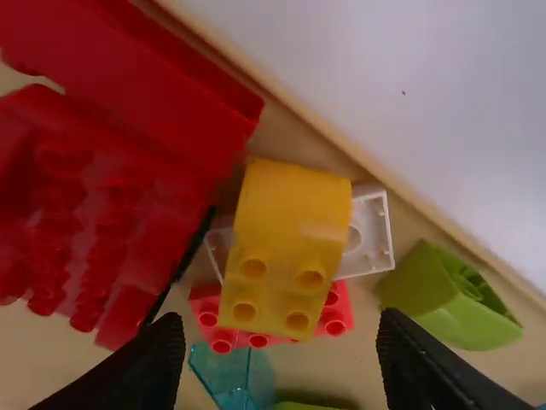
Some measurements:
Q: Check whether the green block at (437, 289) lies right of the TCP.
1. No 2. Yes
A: 2
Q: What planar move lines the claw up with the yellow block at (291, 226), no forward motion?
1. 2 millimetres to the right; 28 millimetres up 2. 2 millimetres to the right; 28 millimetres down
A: 1
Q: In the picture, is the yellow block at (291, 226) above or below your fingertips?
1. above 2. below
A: 1
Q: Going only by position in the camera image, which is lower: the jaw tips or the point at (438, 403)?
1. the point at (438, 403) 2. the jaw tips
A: 1
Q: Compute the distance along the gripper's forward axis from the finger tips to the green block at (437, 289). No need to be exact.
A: 16 millimetres
